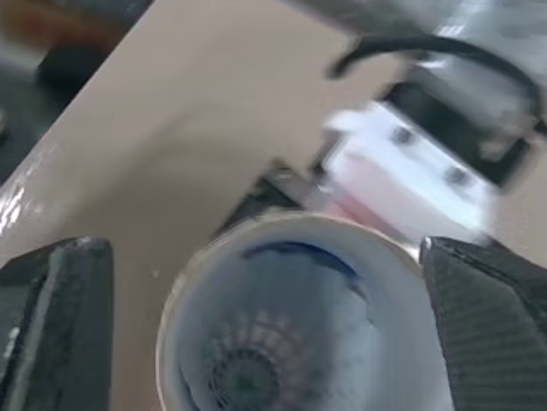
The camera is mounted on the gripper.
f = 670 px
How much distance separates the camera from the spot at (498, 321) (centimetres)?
8
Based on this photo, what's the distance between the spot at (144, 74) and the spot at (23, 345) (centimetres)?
36
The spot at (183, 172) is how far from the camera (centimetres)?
36
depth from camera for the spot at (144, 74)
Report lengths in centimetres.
41
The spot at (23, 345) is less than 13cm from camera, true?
Yes.
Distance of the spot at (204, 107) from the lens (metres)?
0.40
